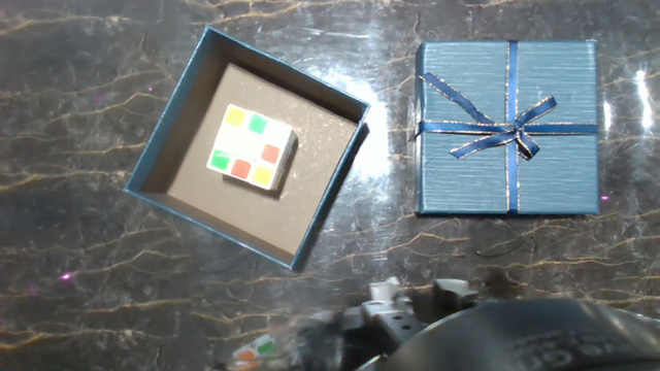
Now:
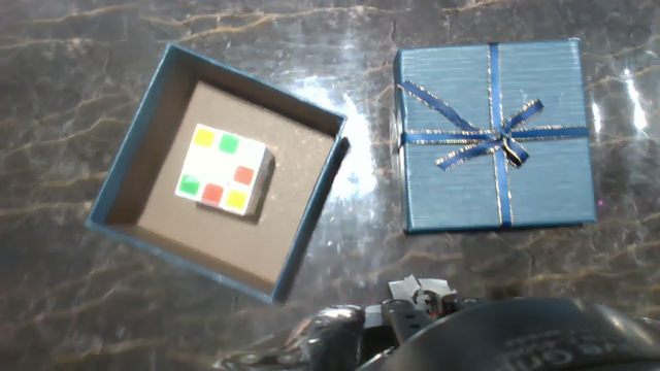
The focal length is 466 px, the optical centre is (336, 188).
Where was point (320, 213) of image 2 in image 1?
[338, 193]
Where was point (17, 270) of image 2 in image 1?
[54, 230]
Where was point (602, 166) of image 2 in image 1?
[608, 162]
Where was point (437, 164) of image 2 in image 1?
[452, 153]
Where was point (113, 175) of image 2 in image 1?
[150, 148]
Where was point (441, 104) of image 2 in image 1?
[460, 96]
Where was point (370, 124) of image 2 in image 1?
[390, 111]
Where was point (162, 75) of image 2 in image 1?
[199, 56]
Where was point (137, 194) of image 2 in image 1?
[169, 166]
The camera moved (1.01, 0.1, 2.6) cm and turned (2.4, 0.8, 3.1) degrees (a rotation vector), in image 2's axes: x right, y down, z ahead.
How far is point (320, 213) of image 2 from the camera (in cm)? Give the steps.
In image 1: (338, 193)
Lens distortion: small
With the camera's turn undone = (338, 193) rotated by (-2.4, -0.8, -3.1) degrees = (332, 213)
Parallax in x = 332 − 320 = 12 px
Pixels from centre = 332 − 336 = -4 px
Depth = (focal length × move right − pixels from centre × move ahead) / parallax = (466 × 1.01 − (-4) × 2.6) / 12 = (470.66 − (-10.4)) / 12 = 481.06 / 12 = 40.1 cm
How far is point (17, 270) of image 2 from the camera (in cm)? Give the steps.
In image 1: (54, 230)
Lens distortion: small
With the camera's turn undone = (54, 230) rotated by (-2.4, -0.8, -3.1) degrees = (47, 266)
Parallax in x = 47 − 17 = 30 px
Pixels from centre = 47 − 336 = -289 px
Depth = (focal length × move right − pixels from centre × move ahead) / parallax = (466 × 1.01 − (-289) × 2.6) / 30 = (470.66 − (-751.4)) / 30 = 1222.06 / 30 = 40.7 cm
